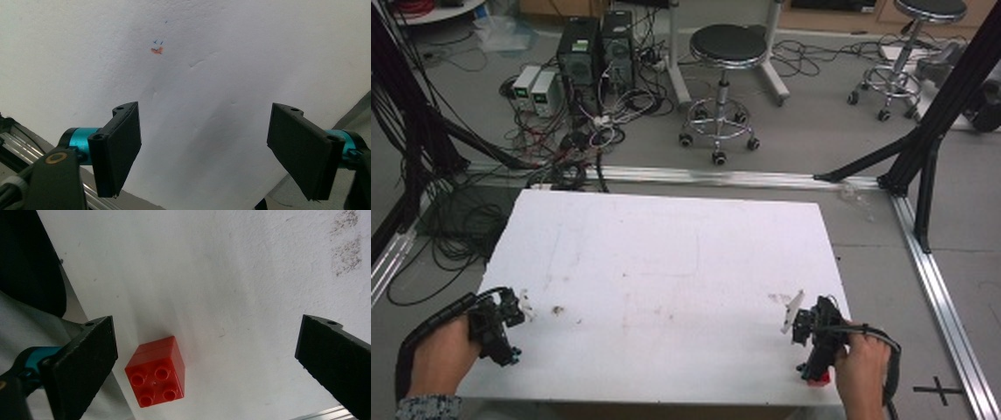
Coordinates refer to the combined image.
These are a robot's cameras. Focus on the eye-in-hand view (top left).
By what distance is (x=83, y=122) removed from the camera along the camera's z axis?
0.552 feet

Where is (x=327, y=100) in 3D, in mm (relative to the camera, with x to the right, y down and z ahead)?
(103, -3, 136)

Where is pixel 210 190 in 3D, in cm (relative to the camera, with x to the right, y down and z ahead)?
(2.2, 7.5, 16.6)

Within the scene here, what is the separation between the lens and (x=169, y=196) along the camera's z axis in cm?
17.3

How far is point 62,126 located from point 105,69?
0.070m

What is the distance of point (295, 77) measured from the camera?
0.445ft

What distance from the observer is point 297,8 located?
0.414 ft

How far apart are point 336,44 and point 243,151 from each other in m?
0.100

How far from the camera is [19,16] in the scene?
157 mm

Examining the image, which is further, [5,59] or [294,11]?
[5,59]

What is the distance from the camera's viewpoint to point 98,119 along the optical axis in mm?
165

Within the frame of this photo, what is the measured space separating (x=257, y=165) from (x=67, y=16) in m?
0.195

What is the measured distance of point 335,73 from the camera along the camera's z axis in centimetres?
13.2

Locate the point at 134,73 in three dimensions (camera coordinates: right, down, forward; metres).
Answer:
(-0.041, -0.025, 0.151)

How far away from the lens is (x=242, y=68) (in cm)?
13.9

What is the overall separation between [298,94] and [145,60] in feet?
0.384

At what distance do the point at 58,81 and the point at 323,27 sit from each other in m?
0.209

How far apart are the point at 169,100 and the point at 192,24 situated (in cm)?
5.9

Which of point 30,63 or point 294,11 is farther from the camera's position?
point 30,63

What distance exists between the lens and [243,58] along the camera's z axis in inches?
5.40

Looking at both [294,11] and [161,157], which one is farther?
[161,157]
